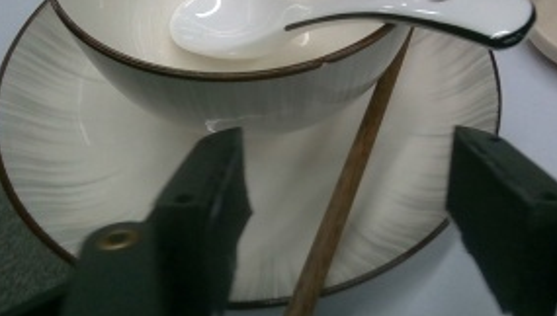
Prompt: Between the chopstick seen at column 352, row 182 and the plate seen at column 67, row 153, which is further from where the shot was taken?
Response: The more distant is the plate.

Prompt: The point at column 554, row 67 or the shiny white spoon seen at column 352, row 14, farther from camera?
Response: The point at column 554, row 67, by depth.

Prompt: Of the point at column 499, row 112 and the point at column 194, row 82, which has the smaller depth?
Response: The point at column 194, row 82, I think.

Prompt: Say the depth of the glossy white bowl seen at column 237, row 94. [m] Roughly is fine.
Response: Somewhere near 0.11 m.

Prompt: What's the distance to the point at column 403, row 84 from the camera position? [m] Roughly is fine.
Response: I'd say 0.18 m.

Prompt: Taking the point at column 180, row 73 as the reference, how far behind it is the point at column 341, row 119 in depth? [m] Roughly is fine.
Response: Approximately 0.07 m.

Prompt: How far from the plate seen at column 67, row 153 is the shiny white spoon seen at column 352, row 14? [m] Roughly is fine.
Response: Straight line: 0.12 m.

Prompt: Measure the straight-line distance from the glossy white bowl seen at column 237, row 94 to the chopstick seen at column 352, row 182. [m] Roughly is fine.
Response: The distance is about 0.05 m.

